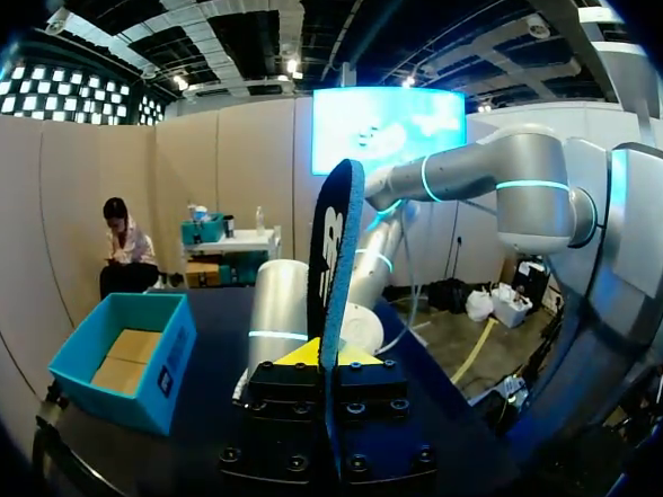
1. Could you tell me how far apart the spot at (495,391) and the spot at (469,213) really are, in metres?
About 1.843 m
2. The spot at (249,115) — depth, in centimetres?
About 184.6 cm
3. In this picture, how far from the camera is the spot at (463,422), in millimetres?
About 348 mm
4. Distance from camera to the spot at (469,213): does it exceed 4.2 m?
No
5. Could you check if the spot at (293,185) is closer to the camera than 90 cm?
No
